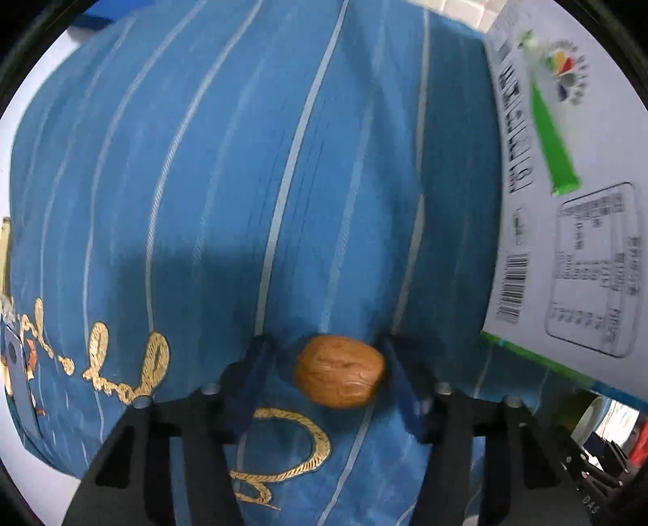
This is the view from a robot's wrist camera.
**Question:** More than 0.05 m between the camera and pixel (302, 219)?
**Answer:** yes

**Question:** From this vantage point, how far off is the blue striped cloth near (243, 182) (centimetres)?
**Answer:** around 11.2 cm

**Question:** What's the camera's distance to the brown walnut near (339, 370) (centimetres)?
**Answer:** around 9.1 cm

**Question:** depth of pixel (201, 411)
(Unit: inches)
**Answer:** around 2.5 in

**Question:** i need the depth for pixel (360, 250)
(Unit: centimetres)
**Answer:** around 11.5 cm

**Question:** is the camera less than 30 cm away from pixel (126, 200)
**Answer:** yes

